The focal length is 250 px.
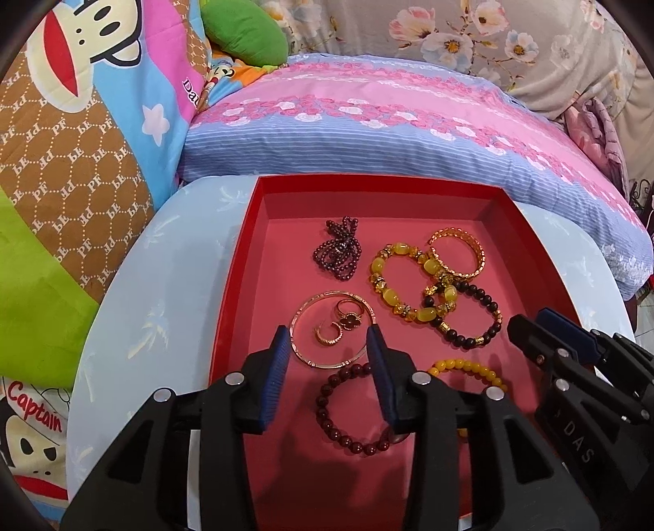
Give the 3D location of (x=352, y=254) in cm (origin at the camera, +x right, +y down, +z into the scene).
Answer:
(2.1, -0.9, 20.1)

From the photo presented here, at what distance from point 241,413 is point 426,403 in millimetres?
55

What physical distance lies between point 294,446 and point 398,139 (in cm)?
33.5

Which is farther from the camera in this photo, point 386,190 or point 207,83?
point 207,83

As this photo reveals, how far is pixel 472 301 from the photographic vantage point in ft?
0.589

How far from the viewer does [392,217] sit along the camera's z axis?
0.234 metres

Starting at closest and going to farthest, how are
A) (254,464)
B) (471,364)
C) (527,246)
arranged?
(254,464) < (471,364) < (527,246)

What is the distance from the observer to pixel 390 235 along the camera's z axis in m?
0.221

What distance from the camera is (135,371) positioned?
13.9 centimetres

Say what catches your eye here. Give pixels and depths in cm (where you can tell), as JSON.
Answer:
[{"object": "dark red bead bracelet", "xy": [320, 403]}, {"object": "gold cuff", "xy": [457, 253], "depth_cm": 21.0}, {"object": "chunky yellow stone bracelet", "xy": [393, 282]}, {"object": "dark purple bead string", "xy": [339, 253]}, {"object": "thin rose-gold bangle", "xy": [295, 326]}, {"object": "flower ring", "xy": [349, 317]}]

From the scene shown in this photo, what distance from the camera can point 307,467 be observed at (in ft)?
0.365

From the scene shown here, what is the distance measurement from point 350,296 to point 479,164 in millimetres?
273

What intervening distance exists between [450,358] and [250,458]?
0.482ft

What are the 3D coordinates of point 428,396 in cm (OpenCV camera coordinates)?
(3.1, 4.0, 6.5)

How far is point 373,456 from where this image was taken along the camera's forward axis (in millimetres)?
115

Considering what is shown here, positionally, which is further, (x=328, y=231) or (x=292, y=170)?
(x=292, y=170)

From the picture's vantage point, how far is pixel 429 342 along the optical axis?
0.529 ft

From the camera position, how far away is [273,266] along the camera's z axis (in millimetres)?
201
